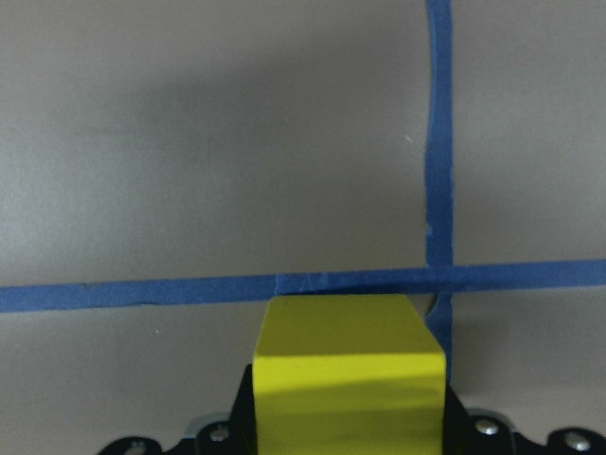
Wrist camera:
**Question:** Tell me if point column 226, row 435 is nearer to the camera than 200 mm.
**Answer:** yep

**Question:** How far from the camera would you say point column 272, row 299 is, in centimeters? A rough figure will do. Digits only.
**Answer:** 16

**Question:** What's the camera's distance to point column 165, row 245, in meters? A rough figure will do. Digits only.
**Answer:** 0.16

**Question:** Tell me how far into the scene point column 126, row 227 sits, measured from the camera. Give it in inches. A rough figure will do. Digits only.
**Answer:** 6

